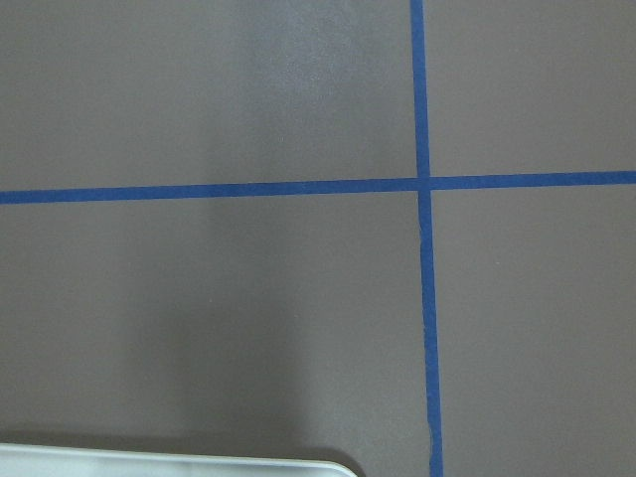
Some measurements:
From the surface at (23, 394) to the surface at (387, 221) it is 30.5 centimeters.
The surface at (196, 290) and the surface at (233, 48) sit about 19.0 centimeters from each other.
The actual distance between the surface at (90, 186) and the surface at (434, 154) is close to 26.5 centimeters.
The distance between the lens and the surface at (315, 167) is 35.2 centimeters.
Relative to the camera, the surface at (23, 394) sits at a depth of 34.5 centimeters.
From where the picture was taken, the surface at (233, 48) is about 35.7 centimeters away.
